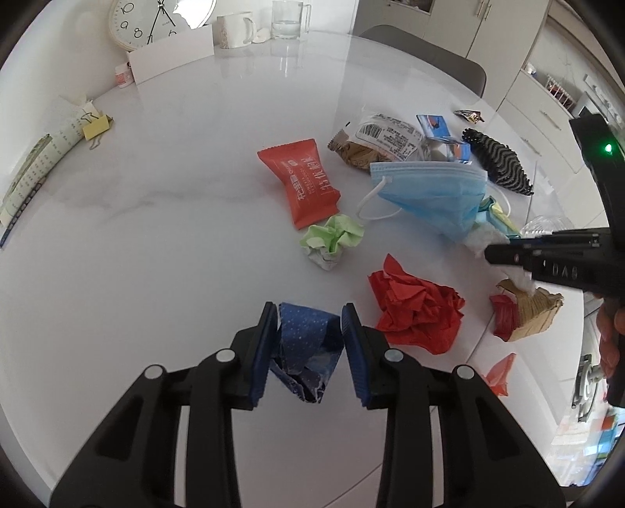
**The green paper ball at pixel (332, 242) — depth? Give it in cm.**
roughly 16.4 centimetres

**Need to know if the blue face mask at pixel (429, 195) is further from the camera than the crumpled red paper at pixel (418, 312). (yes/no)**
yes

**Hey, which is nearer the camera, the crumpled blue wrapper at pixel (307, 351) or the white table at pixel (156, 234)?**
the crumpled blue wrapper

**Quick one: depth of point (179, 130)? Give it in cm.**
roughly 23.9 centimetres

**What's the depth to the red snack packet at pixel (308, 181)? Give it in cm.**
roughly 18.5 centimetres

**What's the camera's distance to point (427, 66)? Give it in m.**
roughly 0.497 metres

